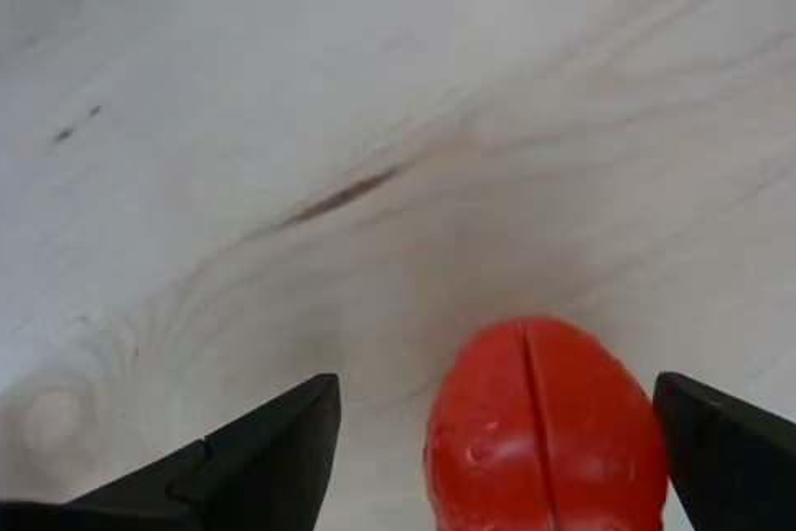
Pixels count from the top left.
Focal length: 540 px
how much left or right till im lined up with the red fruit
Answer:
0.006 metres to the right.
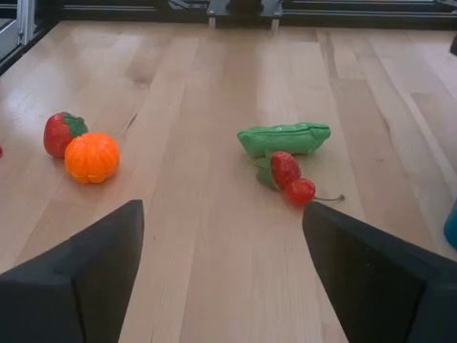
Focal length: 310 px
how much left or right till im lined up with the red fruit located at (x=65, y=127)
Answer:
0.138 metres to the left.
